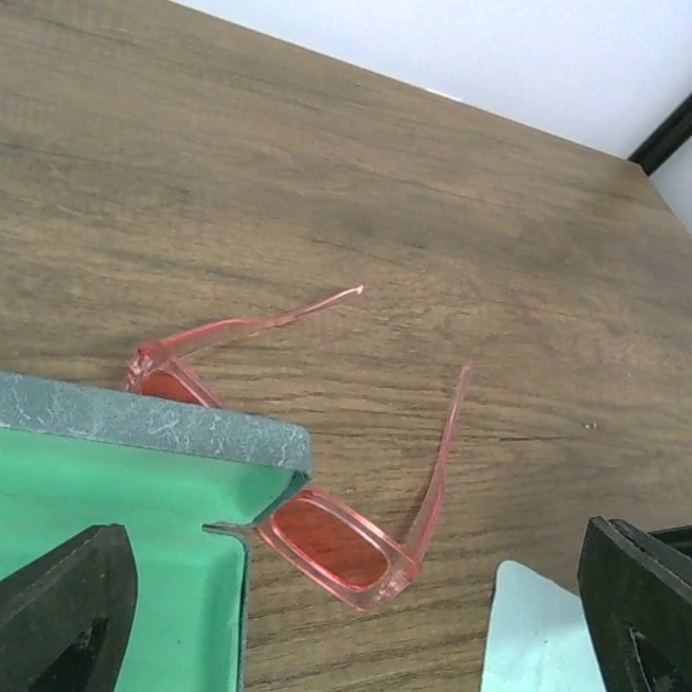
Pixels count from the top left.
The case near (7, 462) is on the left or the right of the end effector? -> left
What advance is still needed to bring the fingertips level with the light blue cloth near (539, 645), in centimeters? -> 11.4 cm
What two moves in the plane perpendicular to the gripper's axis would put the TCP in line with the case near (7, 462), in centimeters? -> left: 10.3 cm, then down: 2.8 cm
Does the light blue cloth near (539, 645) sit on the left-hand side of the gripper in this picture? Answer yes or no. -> no
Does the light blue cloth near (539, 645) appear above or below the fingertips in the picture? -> below
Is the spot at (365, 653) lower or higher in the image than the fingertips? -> lower
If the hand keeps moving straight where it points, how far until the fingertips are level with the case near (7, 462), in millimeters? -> 65 mm
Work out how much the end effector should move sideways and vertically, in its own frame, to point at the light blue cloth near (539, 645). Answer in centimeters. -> right: 8.9 cm, then down: 17.1 cm
